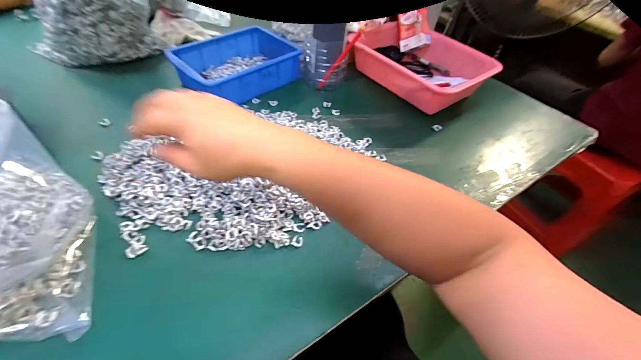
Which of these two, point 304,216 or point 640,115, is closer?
point 304,216

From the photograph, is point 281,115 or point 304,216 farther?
point 281,115

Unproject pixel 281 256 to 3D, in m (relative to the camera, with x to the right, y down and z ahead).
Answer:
(-0.053, 0.103, 0.374)

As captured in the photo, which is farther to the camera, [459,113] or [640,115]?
[640,115]

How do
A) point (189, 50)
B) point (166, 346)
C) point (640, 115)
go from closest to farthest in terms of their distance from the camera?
point (166, 346) → point (189, 50) → point (640, 115)

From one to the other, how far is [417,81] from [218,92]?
0.384m

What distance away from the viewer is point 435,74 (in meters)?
0.664

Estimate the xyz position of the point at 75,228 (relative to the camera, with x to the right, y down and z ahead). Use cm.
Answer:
(-30.2, 6.0, 34.3)

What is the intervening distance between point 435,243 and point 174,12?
91.6 cm

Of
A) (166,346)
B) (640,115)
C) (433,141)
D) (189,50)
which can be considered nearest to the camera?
(166,346)

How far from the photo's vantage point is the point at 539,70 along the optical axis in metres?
1.054

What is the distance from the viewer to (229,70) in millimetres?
618

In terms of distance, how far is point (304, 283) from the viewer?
36.8 centimetres

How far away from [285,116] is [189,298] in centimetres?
35.3

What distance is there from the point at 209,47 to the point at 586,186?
1.157m

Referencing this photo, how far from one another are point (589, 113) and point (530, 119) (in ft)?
1.195

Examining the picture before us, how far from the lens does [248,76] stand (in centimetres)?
55.1

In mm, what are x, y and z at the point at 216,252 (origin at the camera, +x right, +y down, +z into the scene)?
(-135, 95, 363)

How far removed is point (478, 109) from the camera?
0.593 m

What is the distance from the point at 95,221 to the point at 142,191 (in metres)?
0.069

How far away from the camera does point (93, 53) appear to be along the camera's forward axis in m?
0.595

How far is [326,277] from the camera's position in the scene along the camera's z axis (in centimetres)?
36.8

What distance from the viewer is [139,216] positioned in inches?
15.28
